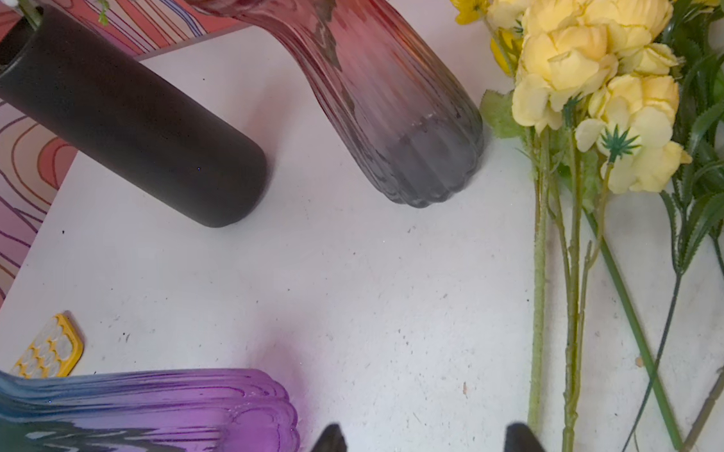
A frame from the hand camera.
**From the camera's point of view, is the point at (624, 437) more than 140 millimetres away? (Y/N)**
Y

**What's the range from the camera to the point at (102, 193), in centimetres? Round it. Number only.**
66

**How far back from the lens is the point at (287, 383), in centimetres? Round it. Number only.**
37

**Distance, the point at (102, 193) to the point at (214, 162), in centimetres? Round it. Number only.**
31

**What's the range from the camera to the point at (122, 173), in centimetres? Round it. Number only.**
42

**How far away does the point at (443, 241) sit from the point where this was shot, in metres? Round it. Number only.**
0.34

